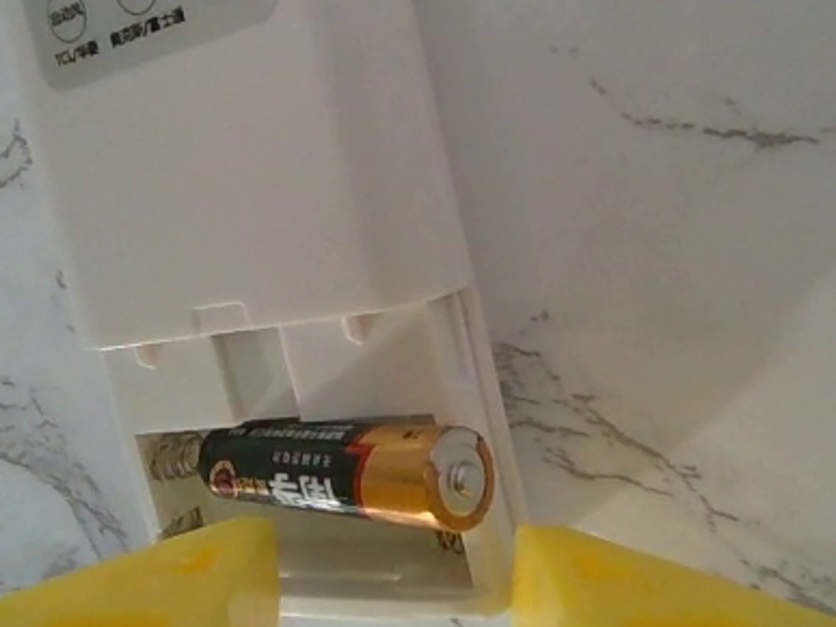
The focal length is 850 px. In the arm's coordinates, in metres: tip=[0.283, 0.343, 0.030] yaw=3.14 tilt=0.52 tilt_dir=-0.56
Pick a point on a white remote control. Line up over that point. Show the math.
White remote control: pixel (240, 76)
Where the gripper would land: (429, 526)
Gap right in the image: about -0.018 m
Gap up in the image: about 0.053 m
Image right, in the arm's axes = (cos(yaw), sin(yaw)) = (cos(3.14), sin(3.14)) = (-1.000, 0.002)
Image up, in the arm's axes = (-sin(yaw), cos(yaw)) = (-0.002, -1.000)
Move = gap right * image right + gap up * image up = -0.018 * (-1.000, 0.002) + 0.053 * (-0.002, -1.000) = (0.018, -0.053) m
New position = tip + move = (0.283, 0.343) + (0.018, -0.053) = (0.301, 0.290) m
Distance to move = sqrt(0.018^2 + (-0.053)^2) = 0.056 m
Lined up before the move (within 0.02 m)? 0.056 >= 0.02, so no
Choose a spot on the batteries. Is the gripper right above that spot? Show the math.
Batteries: pixel (348, 470)
Where the gripper would land: (429, 526)
Gap right in the image: about -0.005 m
Gap up in the image: about 0.010 m
Image right, in the arm's axes = (cos(yaw), sin(yaw)) = (cos(3.14), sin(3.14)) = (-1.000, 0.002)
Image up, in the arm's axes = (-sin(yaw), cos(yaw)) = (-0.002, -1.000)
Move = gap right * image right + gap up * image up = -0.005 * (-1.000, 0.002) + 0.010 * (-0.002, -1.000) = (0.005, -0.010) m
New position = tip + move = (0.283, 0.343) + (0.005, -0.010) = (0.288, 0.333) m
Distance to move = sqrt(0.005^2 + (-0.010)^2) = 0.011 m
Lined up (within 0.02 m)? 0.011 < 0.02, so yes
